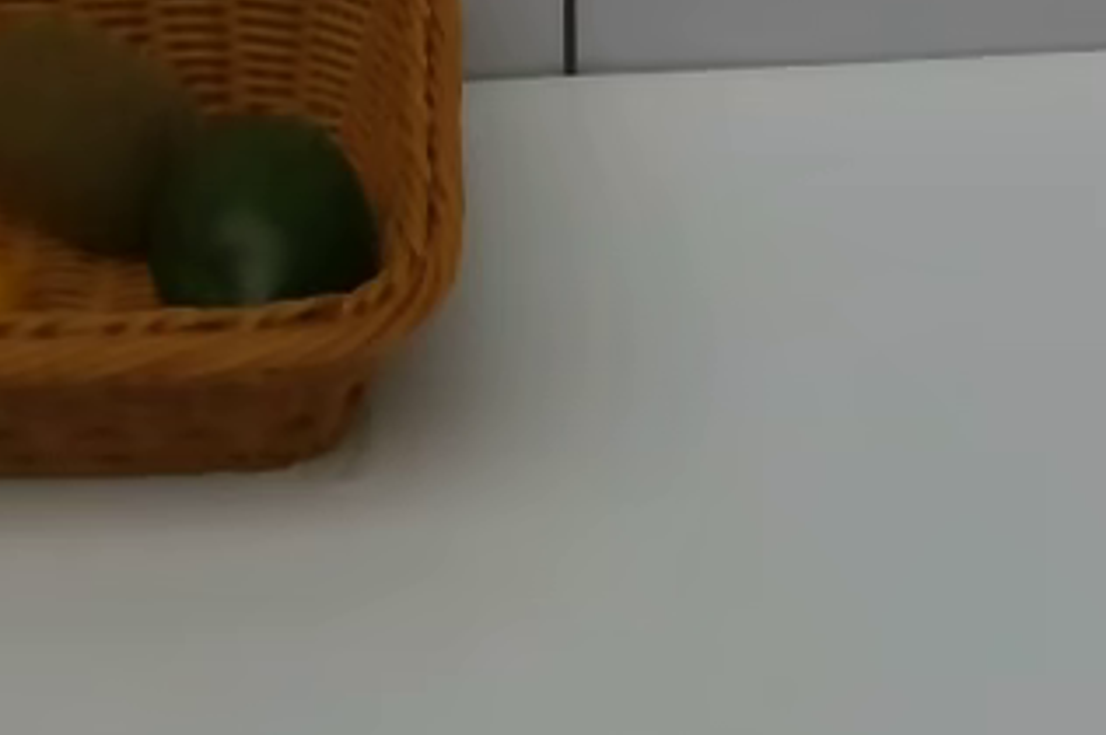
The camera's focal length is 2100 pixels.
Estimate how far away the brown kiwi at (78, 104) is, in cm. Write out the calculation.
Real size ≈ 5.2 cm
Endpoints: (23, 215), (111, 39)
Size in the image = √((111 − 23)² + (215 − 39)²) = 197 px
Depth = focal length × real size ÷ size in the image = 2100 × 5.2 ÷ 197 = 55.4 cm
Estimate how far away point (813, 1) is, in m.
0.63
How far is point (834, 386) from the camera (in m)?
0.53
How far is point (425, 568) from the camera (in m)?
0.49
